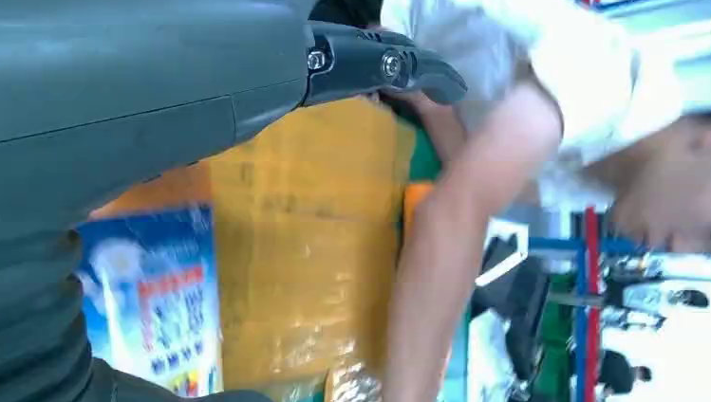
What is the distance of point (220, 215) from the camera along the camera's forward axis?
30.1 centimetres

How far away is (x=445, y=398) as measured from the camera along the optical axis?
2.194 ft

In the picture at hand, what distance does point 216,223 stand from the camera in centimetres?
29.7

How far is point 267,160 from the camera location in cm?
33.5

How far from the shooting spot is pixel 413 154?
53.0 centimetres

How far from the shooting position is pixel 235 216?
0.311 m

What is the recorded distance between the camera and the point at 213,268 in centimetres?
29.4

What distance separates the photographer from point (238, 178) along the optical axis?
313mm
